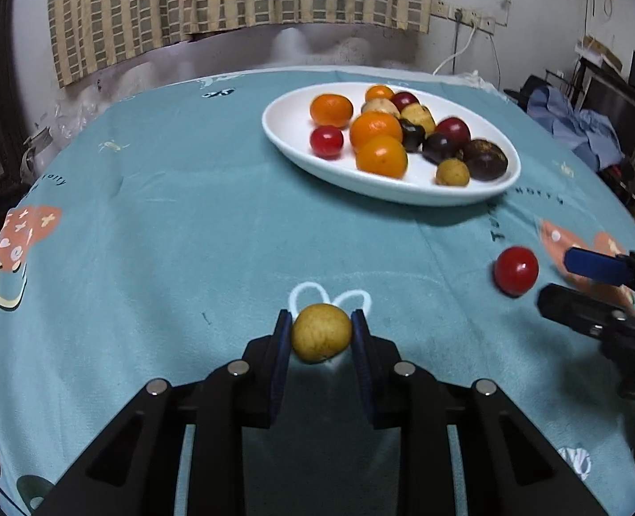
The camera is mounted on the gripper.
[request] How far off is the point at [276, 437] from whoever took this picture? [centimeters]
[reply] 9.7 cm.
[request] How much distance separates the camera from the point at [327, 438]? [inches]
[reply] 3.8 in.
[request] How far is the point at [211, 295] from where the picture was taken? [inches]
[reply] 5.5 in.
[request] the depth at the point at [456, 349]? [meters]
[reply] 0.121 m.
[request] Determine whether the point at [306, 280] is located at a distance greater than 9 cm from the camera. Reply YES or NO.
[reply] YES.
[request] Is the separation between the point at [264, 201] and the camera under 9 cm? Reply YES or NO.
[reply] NO.
